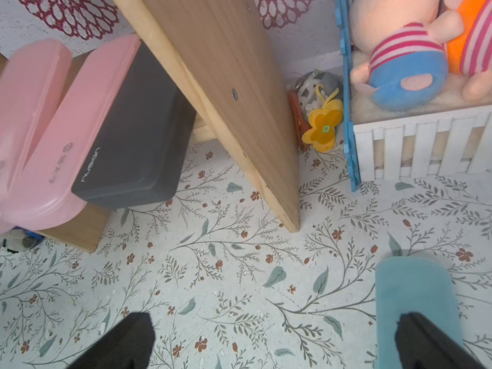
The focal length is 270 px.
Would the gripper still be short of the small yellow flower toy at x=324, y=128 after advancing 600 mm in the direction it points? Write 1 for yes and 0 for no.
0
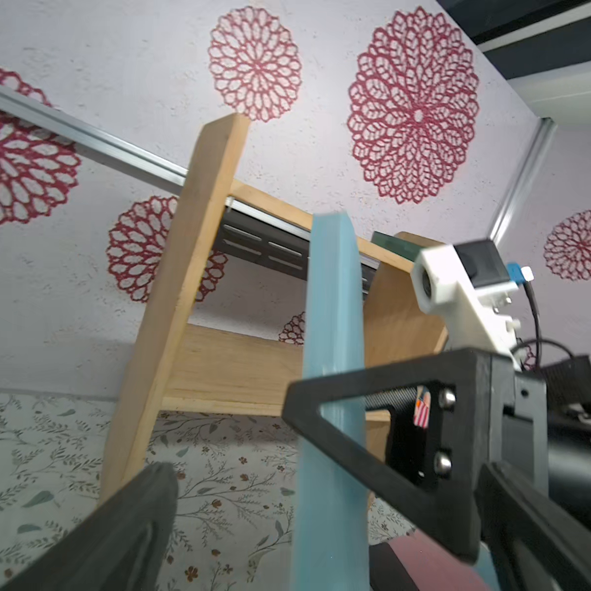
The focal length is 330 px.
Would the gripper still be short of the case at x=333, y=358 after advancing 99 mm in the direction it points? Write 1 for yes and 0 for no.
0
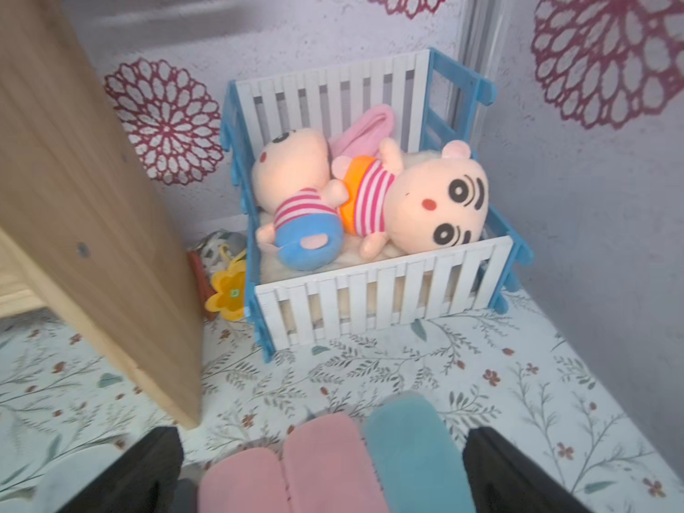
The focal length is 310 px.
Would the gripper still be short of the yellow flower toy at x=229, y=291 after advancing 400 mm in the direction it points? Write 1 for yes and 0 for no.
0
